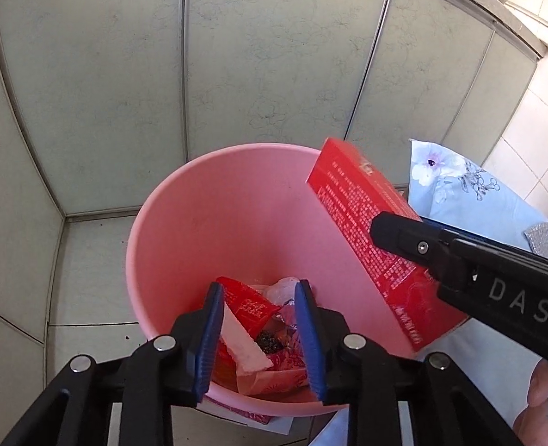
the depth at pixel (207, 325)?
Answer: 90 millimetres
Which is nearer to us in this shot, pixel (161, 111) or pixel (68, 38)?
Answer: Pixel (68, 38)
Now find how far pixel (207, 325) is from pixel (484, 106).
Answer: 1051 millimetres
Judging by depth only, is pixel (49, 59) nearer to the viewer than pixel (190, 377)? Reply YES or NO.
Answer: NO
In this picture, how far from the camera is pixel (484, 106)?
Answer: 708 millimetres
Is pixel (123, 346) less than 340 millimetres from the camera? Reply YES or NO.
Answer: NO
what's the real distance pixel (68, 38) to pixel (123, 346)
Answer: 639 millimetres
